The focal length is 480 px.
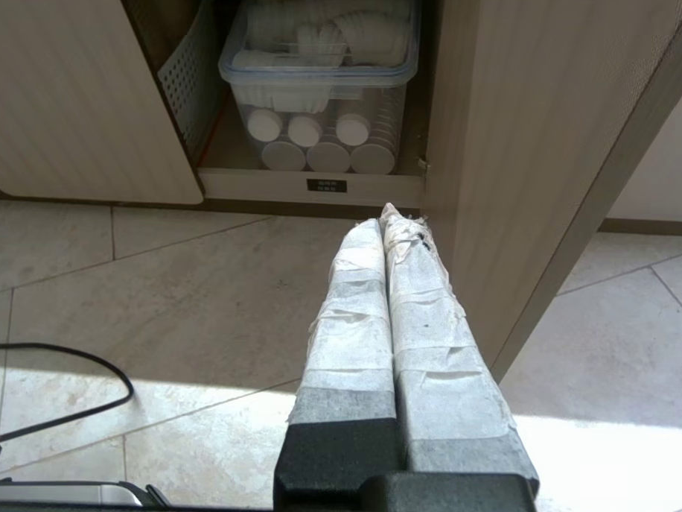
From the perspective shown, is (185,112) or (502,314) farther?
(185,112)

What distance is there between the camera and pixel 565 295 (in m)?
0.843

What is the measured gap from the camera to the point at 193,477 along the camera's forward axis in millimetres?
680

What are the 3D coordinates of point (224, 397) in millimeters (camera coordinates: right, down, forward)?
(-182, 220, 747)

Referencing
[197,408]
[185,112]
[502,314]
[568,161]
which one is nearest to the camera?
[568,161]

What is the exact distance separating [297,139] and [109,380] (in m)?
0.507

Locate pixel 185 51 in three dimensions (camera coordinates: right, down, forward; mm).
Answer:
(-276, -362, 853)

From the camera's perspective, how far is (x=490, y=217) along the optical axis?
0.403 metres

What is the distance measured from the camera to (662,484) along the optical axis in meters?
0.662

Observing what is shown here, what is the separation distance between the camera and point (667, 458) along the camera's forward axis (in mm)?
682

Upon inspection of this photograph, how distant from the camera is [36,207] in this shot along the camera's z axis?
101.1 centimetres

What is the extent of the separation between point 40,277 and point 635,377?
1057 millimetres

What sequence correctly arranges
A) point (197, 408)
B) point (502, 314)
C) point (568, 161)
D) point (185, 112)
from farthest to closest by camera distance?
point (185, 112), point (197, 408), point (502, 314), point (568, 161)

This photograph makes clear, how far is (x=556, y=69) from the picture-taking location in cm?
25.5

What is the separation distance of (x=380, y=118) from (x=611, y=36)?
0.607 meters

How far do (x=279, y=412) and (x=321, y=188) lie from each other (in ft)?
1.287

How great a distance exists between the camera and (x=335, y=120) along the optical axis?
804 millimetres

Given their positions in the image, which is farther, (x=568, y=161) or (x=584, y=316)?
(x=584, y=316)

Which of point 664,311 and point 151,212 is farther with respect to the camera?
point 151,212

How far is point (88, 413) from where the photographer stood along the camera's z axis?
74.8cm

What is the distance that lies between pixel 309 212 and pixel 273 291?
18.9 cm

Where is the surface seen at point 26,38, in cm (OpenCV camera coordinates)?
(-42.8, -29.6, 65.0)

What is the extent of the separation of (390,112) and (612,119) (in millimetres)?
599
